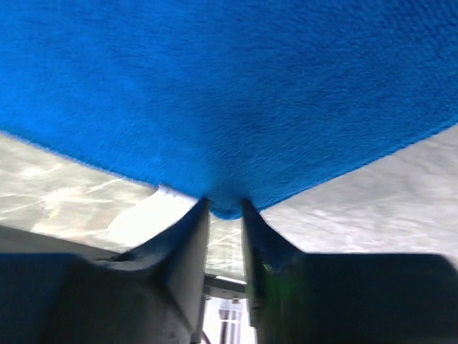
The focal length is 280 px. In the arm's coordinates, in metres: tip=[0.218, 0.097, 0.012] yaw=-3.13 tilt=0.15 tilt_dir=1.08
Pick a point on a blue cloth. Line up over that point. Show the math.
Blue cloth: pixel (227, 102)
Where the gripper would land: (224, 205)
Offset right in the image ≈ 0.005 m
Offset up in the image ≈ 0.074 m
Image right, in the arm's axes = (cos(yaw), sin(yaw)) = (cos(-3.13), sin(-3.13)) = (-1.000, -0.012)
Image up, in the arm's axes = (-sin(yaw), cos(yaw)) = (0.012, -1.000)
Move = offset right * image right + offset up * image up = 0.005 * (-1.000, -0.012) + 0.074 * (0.012, -1.000) = (-0.004, -0.074) m
New position = tip + move = (0.218, 0.097) + (-0.004, -0.074) = (0.214, 0.023) m
Distance to move = sqrt((-0.004)^2 + (-0.074)^2) = 0.074 m
Lined up before moving (within 0.02 m)? 0.074 >= 0.02, so no
